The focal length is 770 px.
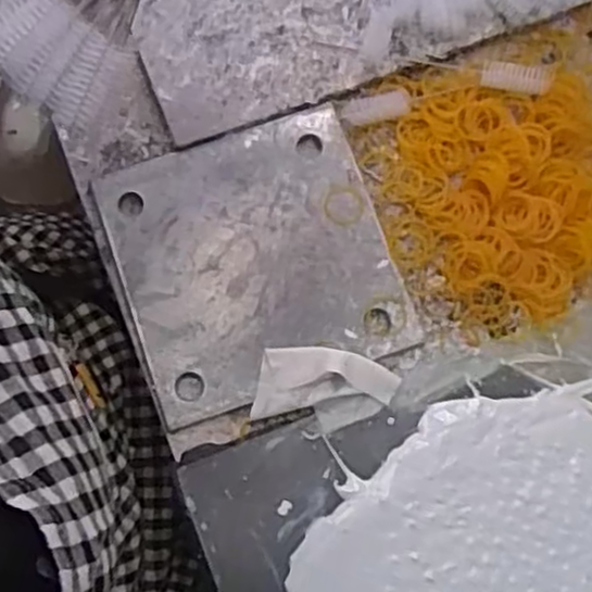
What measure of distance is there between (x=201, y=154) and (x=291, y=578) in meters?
0.306

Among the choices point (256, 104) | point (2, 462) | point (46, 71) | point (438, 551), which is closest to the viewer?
point (2, 462)

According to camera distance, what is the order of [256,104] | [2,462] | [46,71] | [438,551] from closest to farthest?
[2,462]
[46,71]
[438,551]
[256,104]

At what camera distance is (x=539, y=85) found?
1.897 feet

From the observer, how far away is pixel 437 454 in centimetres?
53.8

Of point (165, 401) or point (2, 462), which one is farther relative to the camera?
point (165, 401)

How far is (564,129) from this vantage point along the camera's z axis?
22.75 inches

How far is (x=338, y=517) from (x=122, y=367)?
0.205 meters

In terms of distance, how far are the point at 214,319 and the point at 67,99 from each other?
21.4 cm

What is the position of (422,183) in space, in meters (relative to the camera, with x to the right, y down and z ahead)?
(0.093, -0.084, 0.577)

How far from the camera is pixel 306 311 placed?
0.554m

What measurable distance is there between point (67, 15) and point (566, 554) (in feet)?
1.497

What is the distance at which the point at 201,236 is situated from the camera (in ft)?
1.838

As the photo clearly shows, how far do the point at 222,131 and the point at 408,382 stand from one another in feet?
0.753

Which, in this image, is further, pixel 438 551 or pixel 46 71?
pixel 438 551

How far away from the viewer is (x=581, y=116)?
578 mm

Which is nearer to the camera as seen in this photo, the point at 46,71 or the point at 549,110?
the point at 46,71

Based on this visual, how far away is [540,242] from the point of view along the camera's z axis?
564 mm

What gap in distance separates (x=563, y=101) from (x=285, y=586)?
0.397 m

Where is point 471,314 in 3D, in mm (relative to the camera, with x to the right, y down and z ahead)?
(126, 13, 562)

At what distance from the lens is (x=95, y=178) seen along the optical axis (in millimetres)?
568

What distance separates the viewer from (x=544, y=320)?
55.9 centimetres

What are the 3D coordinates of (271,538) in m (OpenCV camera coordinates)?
(-0.017, 0.162, 0.522)
